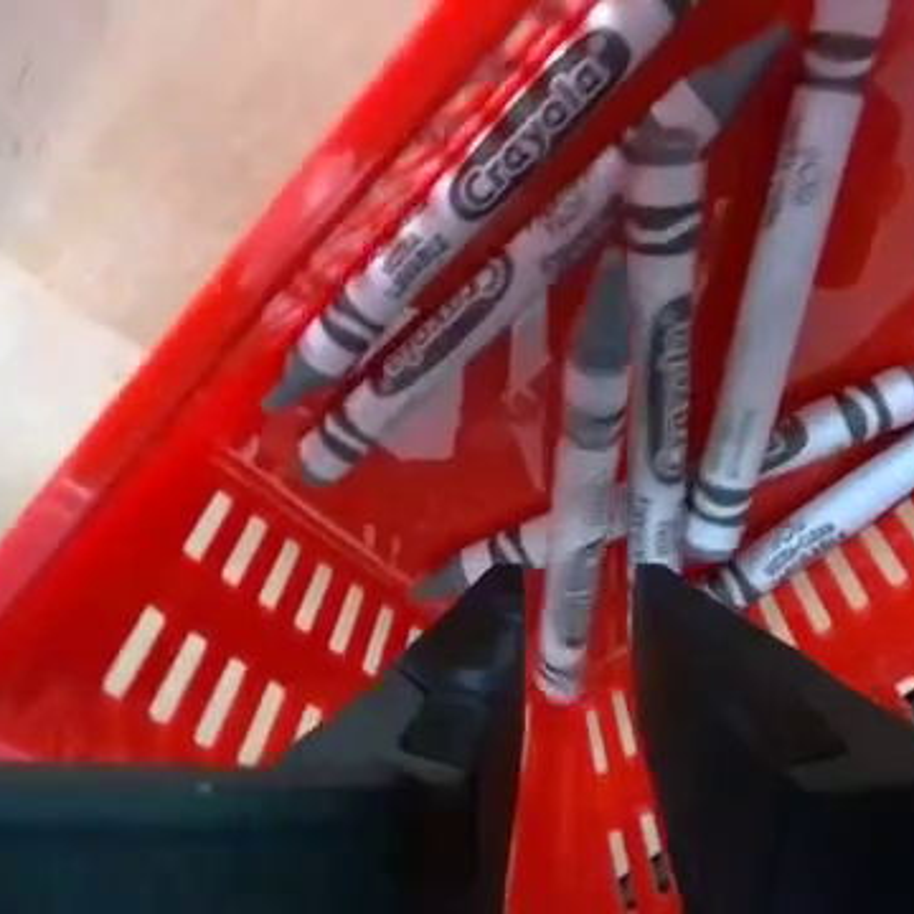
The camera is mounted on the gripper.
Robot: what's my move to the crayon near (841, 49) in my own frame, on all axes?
3.1 centimeters right, 6.9 centimeters up, 1.6 centimeters forward.
